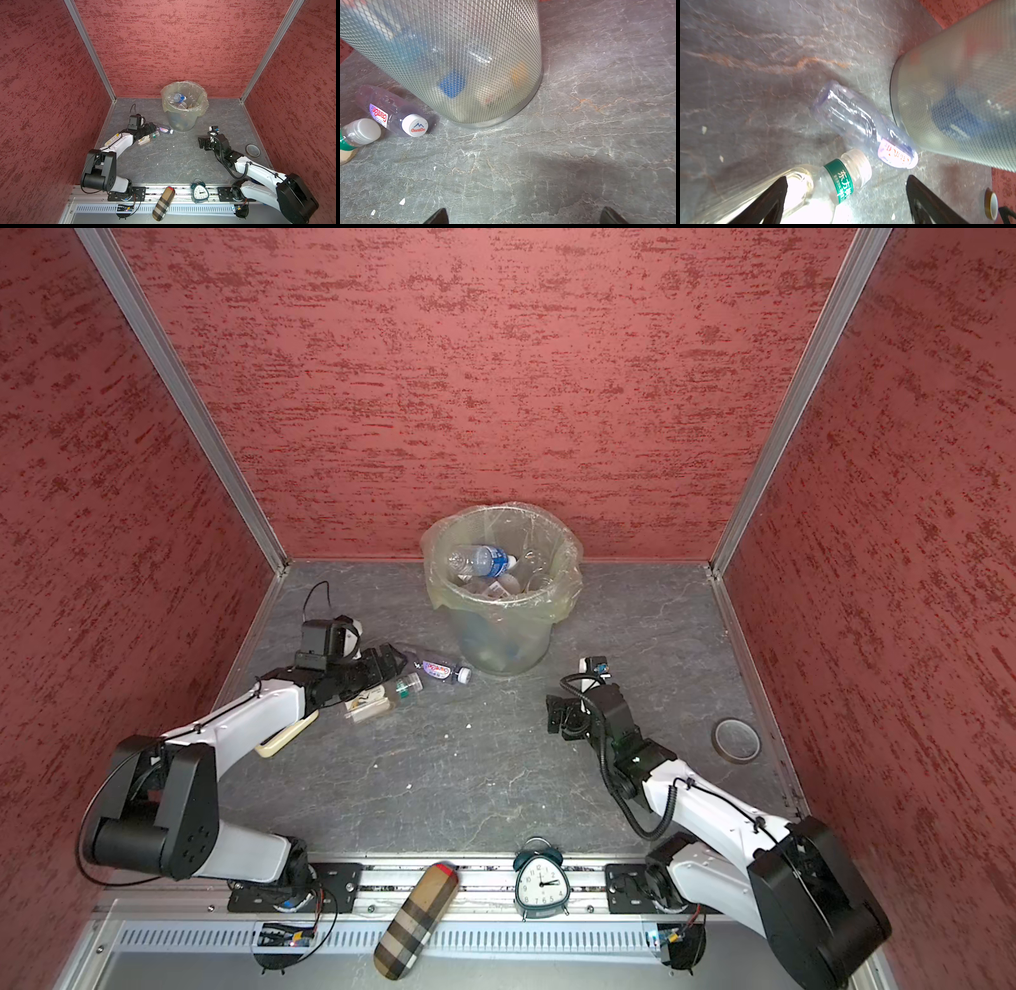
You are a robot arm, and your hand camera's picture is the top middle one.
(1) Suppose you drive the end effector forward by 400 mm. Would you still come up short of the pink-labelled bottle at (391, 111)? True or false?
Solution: False
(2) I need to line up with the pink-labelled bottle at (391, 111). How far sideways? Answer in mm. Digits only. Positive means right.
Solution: -204
